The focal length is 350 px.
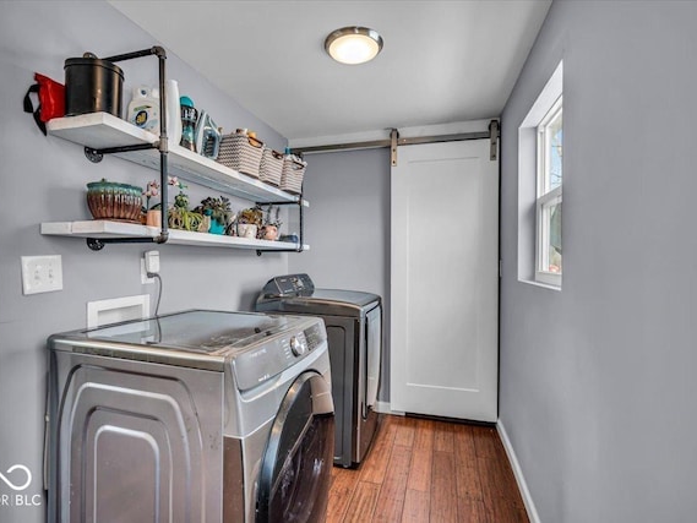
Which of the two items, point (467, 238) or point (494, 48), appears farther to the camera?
point (467, 238)

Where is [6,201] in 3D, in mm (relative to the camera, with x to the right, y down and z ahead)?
(-1050, -184, 1055)

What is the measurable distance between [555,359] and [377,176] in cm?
199

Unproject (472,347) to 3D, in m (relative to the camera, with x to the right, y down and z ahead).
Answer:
(0.94, 0.66, 2.76)

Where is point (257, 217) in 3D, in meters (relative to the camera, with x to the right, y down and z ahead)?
(-0.57, -0.27, 2.19)

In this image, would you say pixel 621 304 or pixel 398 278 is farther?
pixel 398 278

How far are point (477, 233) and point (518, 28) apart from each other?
1408 mm

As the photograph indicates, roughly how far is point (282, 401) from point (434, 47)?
175 cm

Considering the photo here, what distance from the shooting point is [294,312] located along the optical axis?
221cm

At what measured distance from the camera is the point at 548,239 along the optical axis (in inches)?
76.8

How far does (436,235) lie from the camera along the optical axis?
2812 millimetres

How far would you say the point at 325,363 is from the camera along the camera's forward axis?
4.77 feet

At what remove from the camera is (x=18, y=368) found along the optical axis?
1077 mm

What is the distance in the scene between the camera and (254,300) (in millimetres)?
2504

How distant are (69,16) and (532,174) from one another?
7.46 ft

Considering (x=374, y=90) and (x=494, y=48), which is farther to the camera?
(x=374, y=90)

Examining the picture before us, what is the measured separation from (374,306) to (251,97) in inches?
63.0

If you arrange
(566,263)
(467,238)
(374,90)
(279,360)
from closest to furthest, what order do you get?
1. (279,360)
2. (566,263)
3. (374,90)
4. (467,238)

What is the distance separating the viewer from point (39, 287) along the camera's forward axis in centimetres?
113

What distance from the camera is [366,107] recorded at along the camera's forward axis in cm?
247

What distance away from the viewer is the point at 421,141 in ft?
9.25

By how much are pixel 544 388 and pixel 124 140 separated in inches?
77.8

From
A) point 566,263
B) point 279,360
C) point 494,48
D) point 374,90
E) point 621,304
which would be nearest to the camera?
point 621,304
